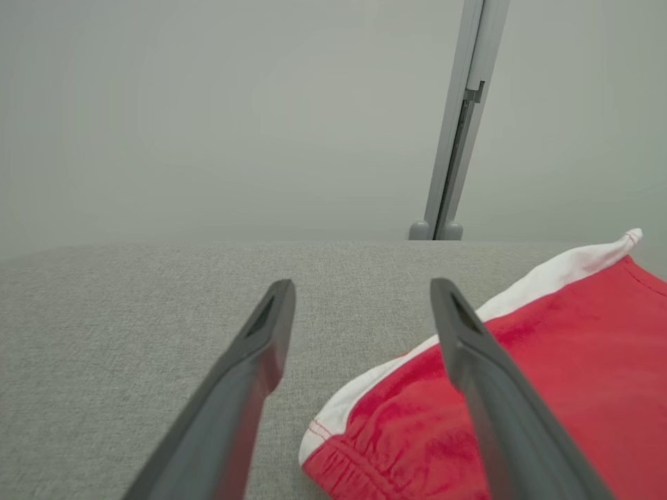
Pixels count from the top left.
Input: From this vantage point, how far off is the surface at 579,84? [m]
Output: 0.566 m, roughly.
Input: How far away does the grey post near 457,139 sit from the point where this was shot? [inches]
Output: It's roughly 25.1 in from the lens.
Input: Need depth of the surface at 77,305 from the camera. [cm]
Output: It's roughly 26.5 cm from the lens.
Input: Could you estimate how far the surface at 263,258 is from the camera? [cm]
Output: The camera is 33.0 cm from the surface at 263,258.
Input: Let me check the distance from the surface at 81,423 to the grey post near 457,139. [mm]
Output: It comes to 658 mm.
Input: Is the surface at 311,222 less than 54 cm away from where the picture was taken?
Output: Nope.
